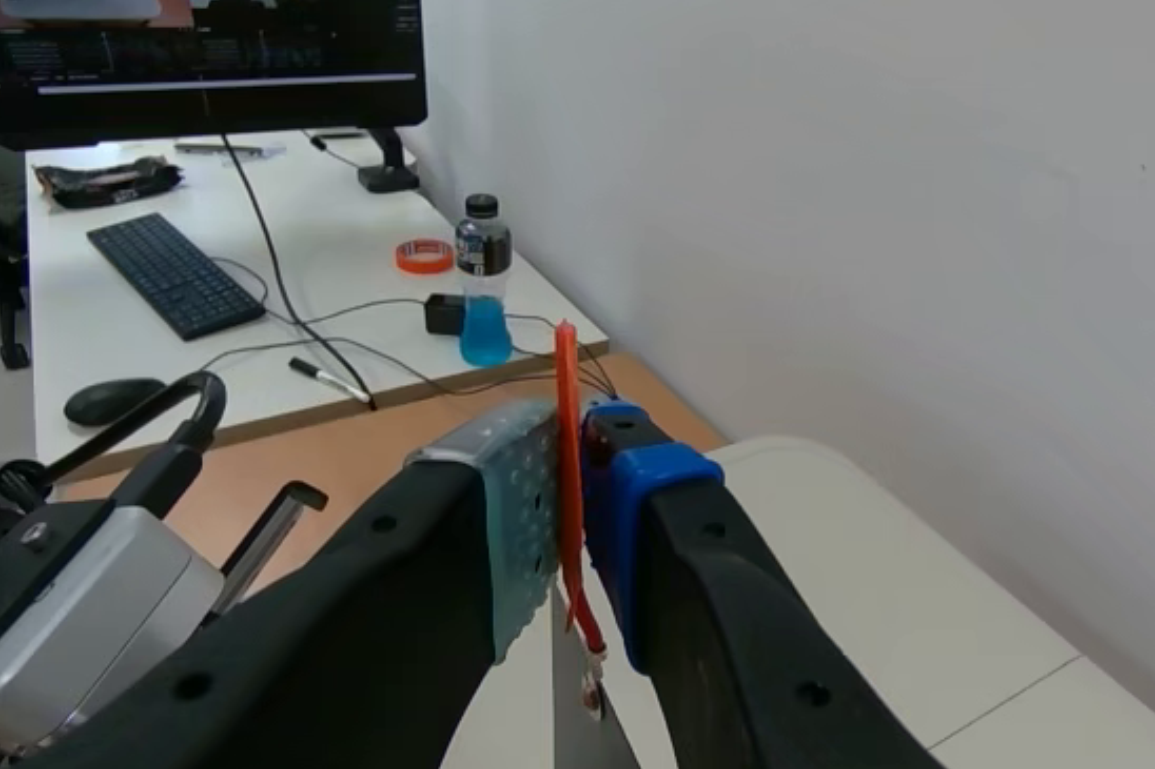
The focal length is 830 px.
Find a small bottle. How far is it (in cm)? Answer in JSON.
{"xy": [483, 245], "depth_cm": 98.7}
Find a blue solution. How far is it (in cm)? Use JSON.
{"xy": [483, 344], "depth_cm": 108.4}
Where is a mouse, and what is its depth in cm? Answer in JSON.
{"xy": [95, 407], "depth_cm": 90.6}
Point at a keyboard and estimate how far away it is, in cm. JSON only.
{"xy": [192, 293], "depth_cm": 113.0}
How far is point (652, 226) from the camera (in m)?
1.05
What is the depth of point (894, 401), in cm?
78.3
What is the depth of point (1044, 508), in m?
0.67
